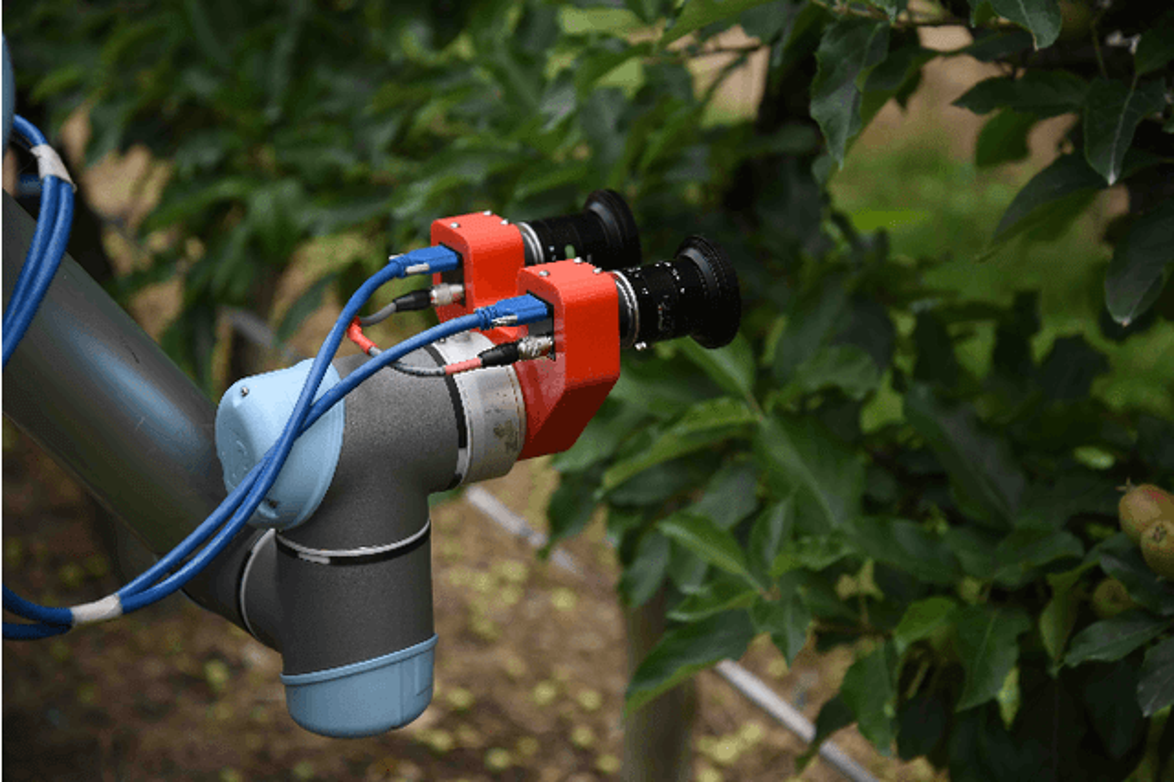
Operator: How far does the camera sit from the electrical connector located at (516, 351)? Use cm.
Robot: 75.9
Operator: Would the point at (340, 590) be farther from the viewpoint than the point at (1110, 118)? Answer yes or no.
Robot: No
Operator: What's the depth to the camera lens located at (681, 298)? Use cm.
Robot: 79.2
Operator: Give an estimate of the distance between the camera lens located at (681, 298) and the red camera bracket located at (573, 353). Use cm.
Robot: 7.0
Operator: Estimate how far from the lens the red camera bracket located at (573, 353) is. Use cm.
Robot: 75.4
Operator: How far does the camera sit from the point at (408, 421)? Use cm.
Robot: 77.6
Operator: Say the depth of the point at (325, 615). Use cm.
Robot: 78.4
